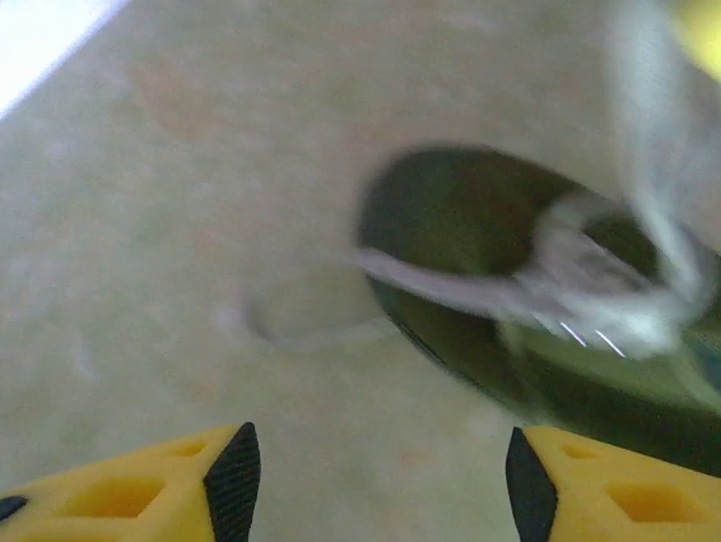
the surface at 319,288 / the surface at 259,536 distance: 12 cm.
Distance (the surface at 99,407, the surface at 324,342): 14 cm.
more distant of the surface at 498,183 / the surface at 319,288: The surface at 319,288.
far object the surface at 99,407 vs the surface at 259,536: The surface at 99,407.
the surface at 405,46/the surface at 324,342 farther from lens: The surface at 405,46.
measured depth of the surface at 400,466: 23 cm.
